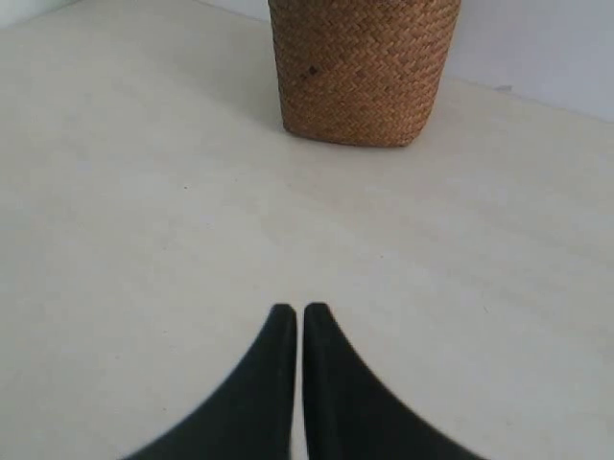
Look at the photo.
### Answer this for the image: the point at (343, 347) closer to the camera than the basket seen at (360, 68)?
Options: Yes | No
Yes

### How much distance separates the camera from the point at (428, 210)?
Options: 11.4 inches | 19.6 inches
19.6 inches

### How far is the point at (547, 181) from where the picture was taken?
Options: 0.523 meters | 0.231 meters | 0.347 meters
0.523 meters

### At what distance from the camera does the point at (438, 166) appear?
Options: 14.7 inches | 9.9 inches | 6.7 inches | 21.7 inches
21.7 inches

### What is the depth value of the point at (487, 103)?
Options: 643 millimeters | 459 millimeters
643 millimeters

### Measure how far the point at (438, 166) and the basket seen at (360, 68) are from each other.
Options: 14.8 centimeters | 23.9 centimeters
14.8 centimeters

